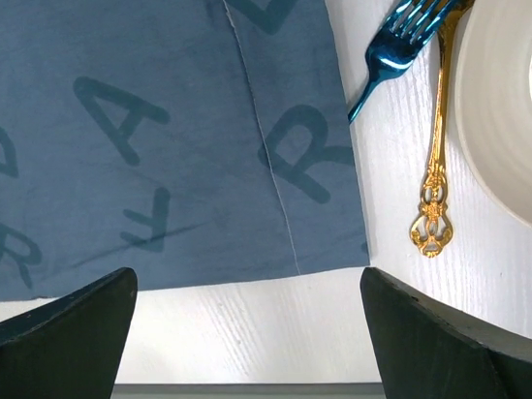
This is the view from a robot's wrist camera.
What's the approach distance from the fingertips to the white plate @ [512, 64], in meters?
0.10m.

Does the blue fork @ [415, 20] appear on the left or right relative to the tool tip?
Right.

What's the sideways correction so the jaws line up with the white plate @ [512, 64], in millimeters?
Right by 129mm.

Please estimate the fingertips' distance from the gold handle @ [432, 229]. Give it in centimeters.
15cm.

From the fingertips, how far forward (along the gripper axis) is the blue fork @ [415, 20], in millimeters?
110mm.

